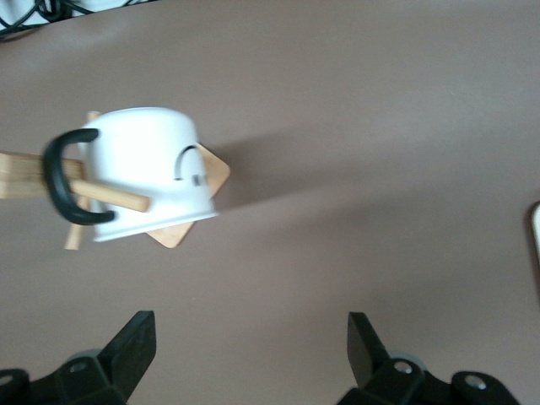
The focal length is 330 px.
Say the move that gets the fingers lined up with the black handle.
Left by 12.1 cm and up by 7.3 cm.
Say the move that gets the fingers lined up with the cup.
Left by 8.3 cm and up by 9.4 cm.
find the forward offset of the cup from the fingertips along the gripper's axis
7.3 cm.
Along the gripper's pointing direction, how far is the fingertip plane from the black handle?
4.0 cm.
